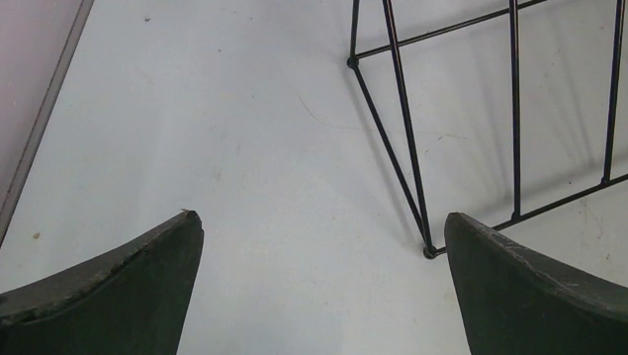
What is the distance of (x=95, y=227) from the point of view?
377 millimetres

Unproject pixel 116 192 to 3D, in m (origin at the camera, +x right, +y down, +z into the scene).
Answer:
(-0.177, 0.013, 0.385)

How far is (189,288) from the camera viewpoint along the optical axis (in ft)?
0.46

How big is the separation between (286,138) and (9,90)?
0.874 ft

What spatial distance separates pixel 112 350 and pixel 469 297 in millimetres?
94

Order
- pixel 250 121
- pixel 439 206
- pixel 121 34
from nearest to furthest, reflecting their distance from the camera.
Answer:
pixel 439 206, pixel 250 121, pixel 121 34

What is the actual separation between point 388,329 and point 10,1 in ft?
1.46

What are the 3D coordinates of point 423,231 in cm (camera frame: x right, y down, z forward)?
(9.3, 4.6, 35.7)

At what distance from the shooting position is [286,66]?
0.41 m

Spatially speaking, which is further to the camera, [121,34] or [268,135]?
[121,34]

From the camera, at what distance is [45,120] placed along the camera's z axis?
411mm

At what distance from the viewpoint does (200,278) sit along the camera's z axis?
36.3cm

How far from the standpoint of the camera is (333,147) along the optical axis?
0.39 m

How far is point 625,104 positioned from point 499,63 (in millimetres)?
125

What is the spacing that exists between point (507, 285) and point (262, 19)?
0.39 meters

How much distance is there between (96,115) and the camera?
406 millimetres

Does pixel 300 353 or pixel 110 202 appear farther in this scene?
pixel 110 202

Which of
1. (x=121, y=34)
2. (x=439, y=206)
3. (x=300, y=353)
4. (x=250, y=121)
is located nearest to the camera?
(x=300, y=353)

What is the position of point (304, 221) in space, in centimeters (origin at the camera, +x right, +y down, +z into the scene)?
(-0.8, 3.8, 37.4)

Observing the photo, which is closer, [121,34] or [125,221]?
[125,221]

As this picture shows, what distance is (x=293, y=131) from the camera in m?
0.40

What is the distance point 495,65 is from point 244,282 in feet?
1.03

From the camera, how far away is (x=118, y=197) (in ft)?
1.26
